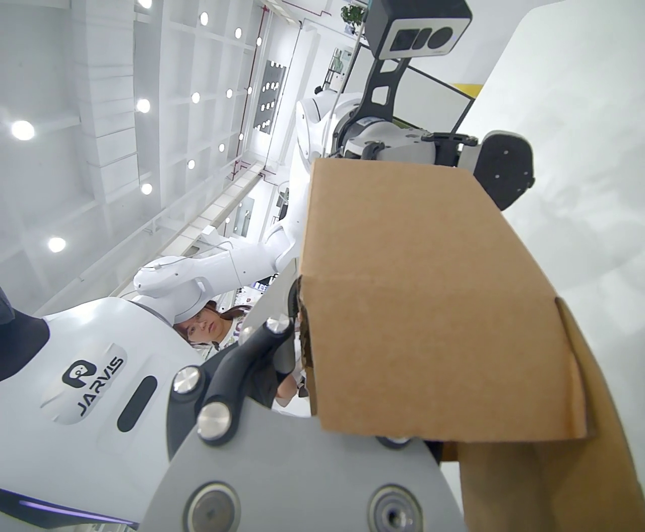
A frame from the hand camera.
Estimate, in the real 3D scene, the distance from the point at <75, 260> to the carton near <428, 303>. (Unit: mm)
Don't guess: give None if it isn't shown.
5659 millimeters
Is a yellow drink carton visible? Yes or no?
No
